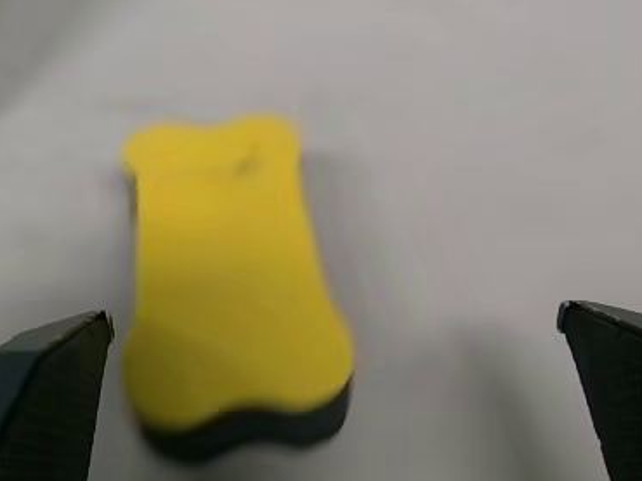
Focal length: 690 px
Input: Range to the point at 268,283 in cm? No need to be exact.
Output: Roughly 11 centimeters.
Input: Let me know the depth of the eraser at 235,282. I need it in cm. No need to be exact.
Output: It's roughly 11 centimeters from the lens.
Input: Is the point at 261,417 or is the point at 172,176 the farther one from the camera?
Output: The more distant is the point at 172,176.
